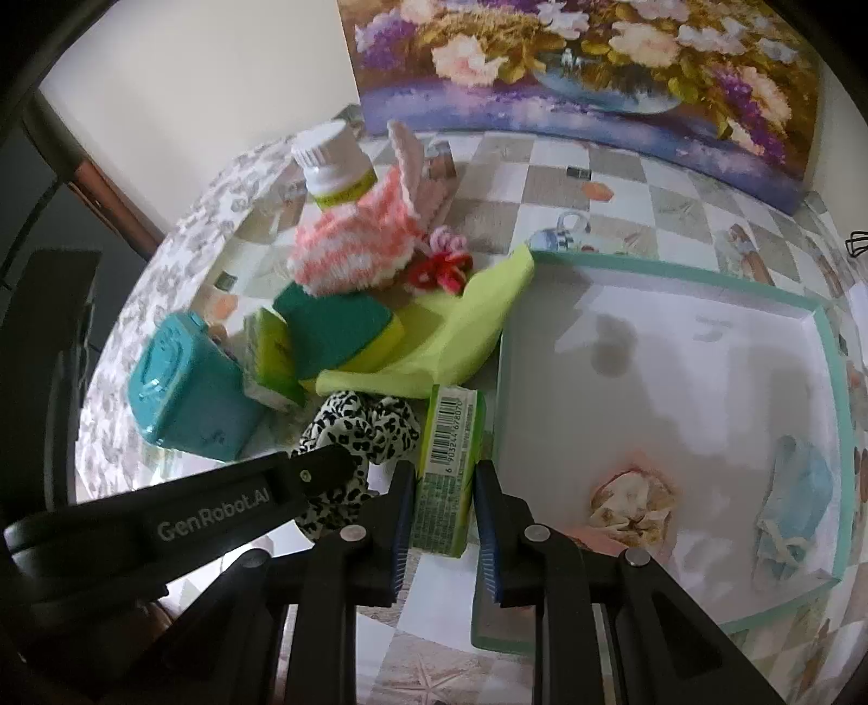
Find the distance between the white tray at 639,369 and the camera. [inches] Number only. 7.2
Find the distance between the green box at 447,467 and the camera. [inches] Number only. 4.5
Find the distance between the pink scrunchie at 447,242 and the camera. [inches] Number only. 8.8
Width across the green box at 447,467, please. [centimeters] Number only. 2.0
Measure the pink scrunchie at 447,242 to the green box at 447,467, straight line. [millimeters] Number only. 169
